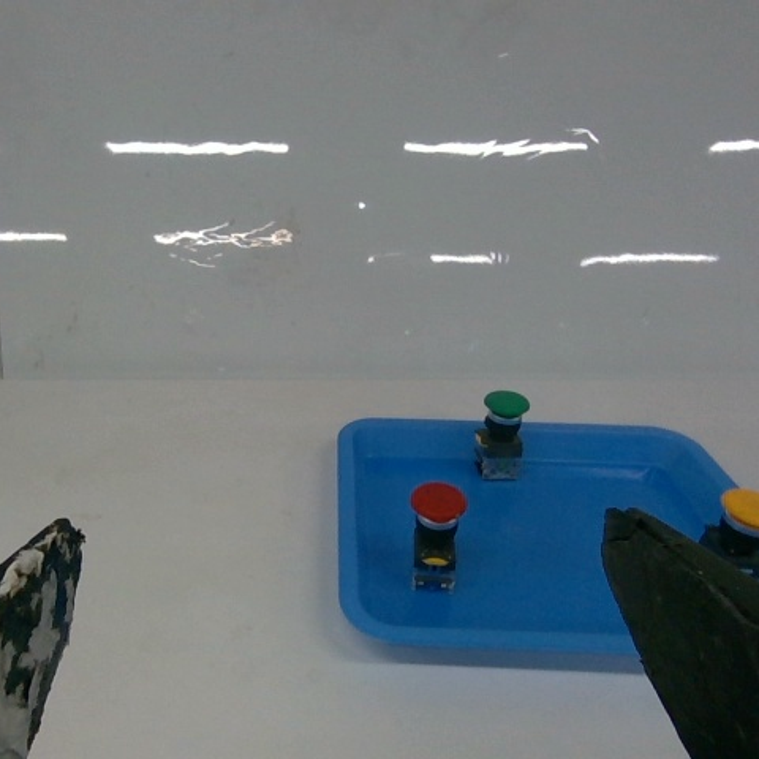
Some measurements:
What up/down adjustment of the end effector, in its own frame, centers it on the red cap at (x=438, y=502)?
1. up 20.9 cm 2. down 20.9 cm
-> 2
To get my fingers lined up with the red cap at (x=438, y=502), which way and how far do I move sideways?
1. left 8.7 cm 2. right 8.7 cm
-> 2
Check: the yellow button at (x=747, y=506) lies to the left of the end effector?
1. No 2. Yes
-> 1
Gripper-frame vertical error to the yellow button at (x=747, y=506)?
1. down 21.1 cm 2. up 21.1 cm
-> 1
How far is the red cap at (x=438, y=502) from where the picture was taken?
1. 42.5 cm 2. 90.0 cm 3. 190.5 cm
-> 1
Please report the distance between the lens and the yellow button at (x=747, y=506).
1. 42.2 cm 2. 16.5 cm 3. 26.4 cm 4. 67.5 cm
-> 1
